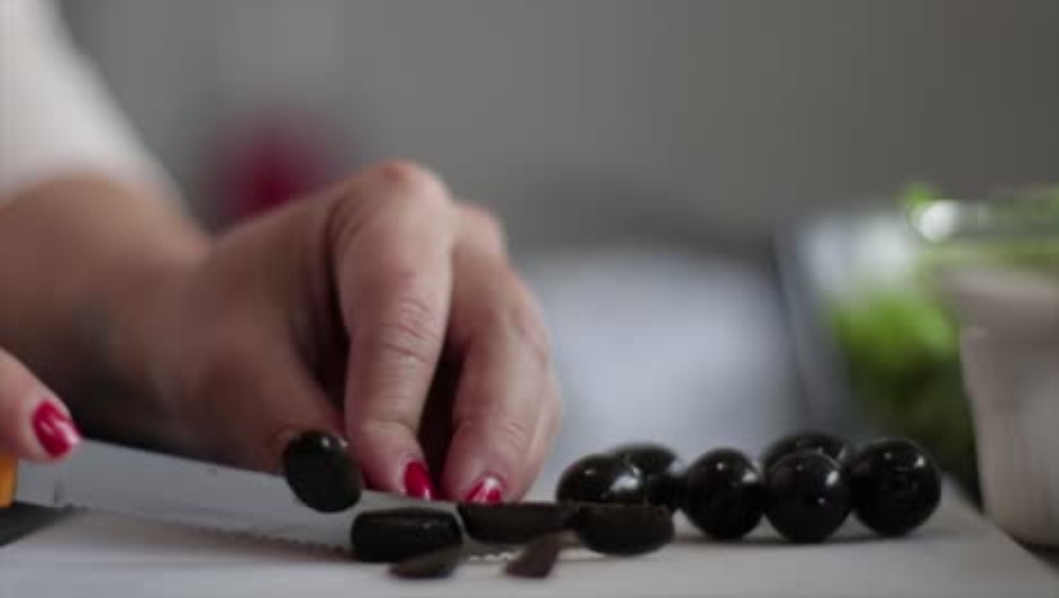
Prompt: How far does the spot at x=397, y=359 sit from the black olive located at x=512, y=522?
Response: 8.2 cm.

Prompt: Which one's further back, the black olive located at x=512, y=522 or the spot at x=268, y=297?
Response: The spot at x=268, y=297.

Prompt: What's the z-distance of the spot at x=980, y=322 from the camera?
Response: 52.3 cm.

Prompt: Check whether the distance from the camera to the spot at x=397, y=359 exceeds 40 cm.
Response: Yes.

